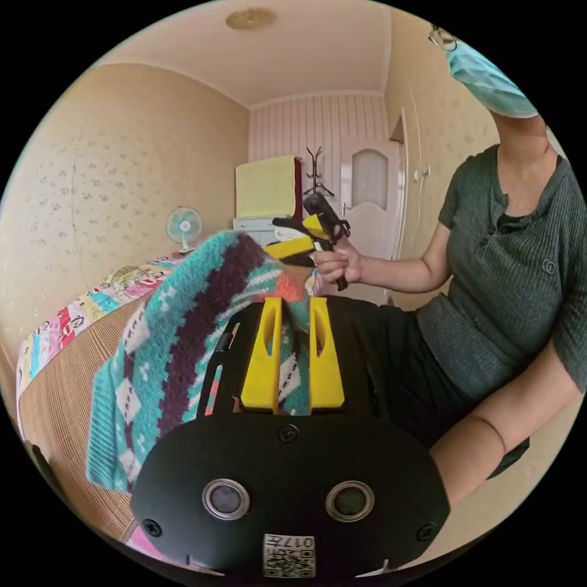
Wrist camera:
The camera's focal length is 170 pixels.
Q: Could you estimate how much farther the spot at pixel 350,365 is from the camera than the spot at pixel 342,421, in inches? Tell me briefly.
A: by 1.0 inches
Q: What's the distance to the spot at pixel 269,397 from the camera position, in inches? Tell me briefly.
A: Approximately 2.5 inches.
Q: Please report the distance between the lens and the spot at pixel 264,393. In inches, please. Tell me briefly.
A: Maybe 2.6 inches.
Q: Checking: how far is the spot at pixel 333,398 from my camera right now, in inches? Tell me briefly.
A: Looks like 2.5 inches.
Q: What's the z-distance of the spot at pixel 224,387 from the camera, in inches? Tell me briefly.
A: Roughly 2.6 inches.
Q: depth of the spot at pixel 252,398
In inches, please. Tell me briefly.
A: 2.5 inches from the camera.
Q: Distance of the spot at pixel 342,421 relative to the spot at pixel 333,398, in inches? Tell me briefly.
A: roughly 0.6 inches
